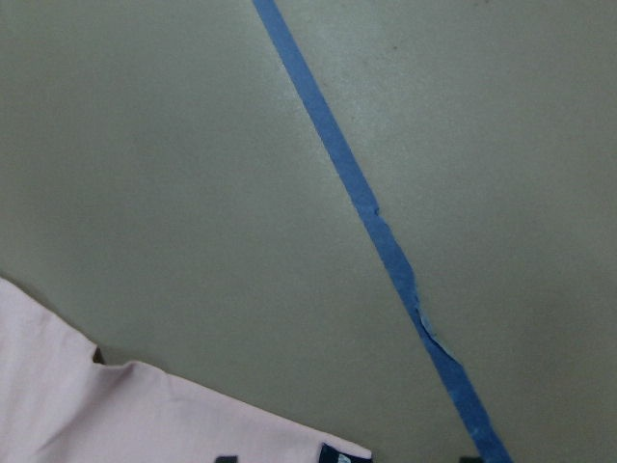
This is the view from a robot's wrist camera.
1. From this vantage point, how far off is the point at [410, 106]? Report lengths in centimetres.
About 20.8 cm from the camera.
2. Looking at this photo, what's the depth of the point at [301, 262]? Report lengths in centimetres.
Approximately 20.3 cm.
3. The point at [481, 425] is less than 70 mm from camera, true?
no
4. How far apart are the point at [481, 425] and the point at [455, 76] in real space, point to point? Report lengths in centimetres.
Roughly 15.2 cm in a straight line.
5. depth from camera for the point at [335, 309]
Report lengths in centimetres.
I'd estimate 19.6 cm.
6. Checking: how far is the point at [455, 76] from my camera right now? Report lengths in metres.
Estimated at 0.207 m.
